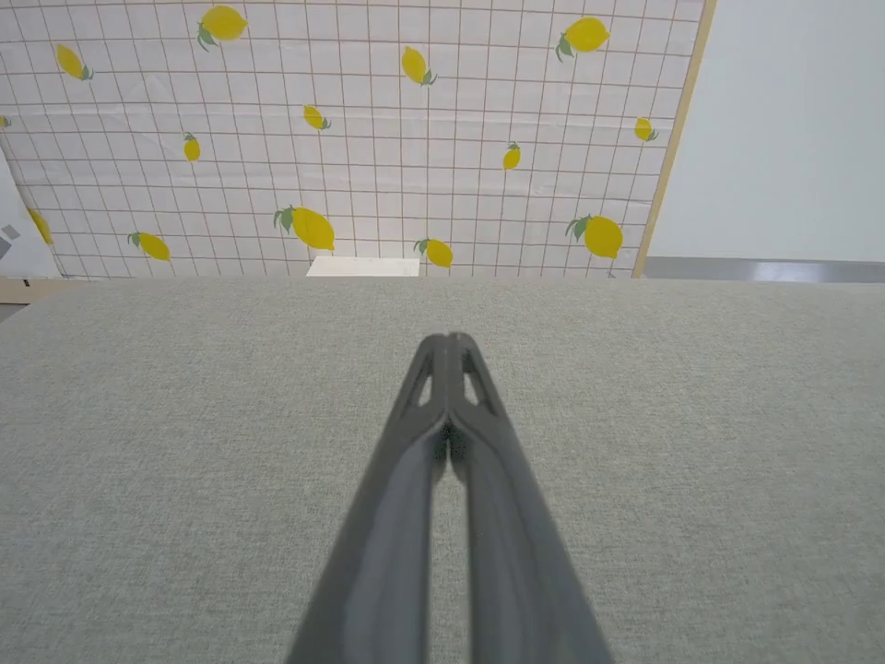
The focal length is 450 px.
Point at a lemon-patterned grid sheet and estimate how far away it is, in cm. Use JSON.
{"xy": [237, 135], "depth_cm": 79.9}
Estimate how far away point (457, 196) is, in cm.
86.1
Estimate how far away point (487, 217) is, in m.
0.883
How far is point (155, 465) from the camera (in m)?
0.227
